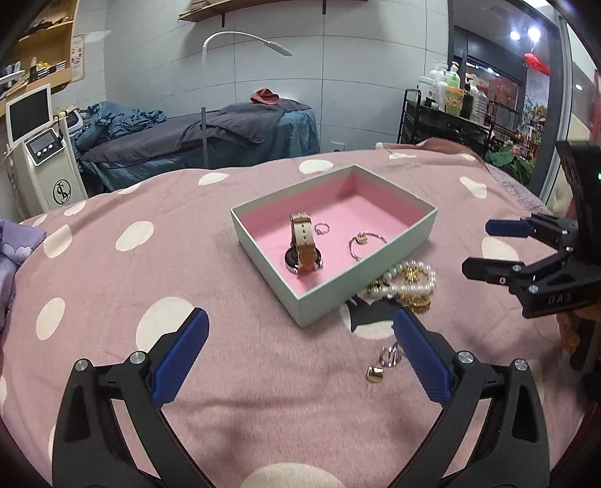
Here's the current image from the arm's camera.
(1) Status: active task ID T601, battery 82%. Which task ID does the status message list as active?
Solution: Task ID T601
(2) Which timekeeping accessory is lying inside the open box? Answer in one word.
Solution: Watch
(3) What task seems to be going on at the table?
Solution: Jewellery and accessories are being sorted into a box using grippers.
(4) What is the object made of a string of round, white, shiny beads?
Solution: It is a pearl-style bracelet.
(5) Find the distance between the pink-lined box seen at <331, 291> and point <145, 315>. A rough figure will do. Answer in a sentence.
Solution: I'd say 0.18 meters.
